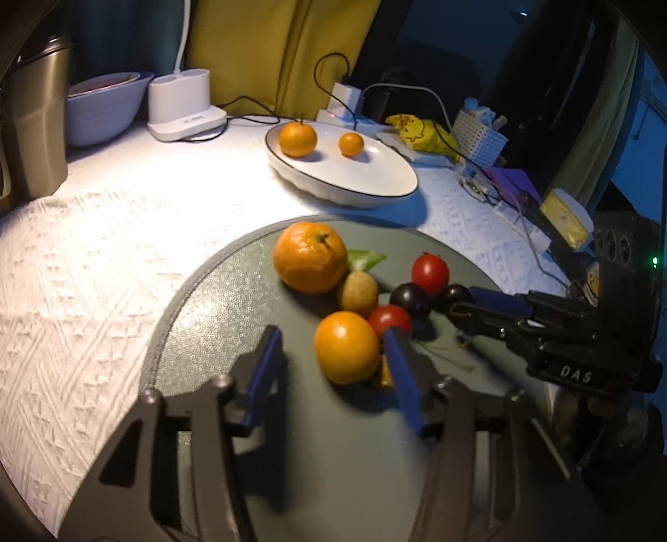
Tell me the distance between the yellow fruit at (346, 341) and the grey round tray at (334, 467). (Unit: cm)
6.4

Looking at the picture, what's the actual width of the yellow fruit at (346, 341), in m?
0.031

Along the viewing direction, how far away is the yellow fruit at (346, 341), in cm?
11.1

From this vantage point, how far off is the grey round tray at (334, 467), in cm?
9.5

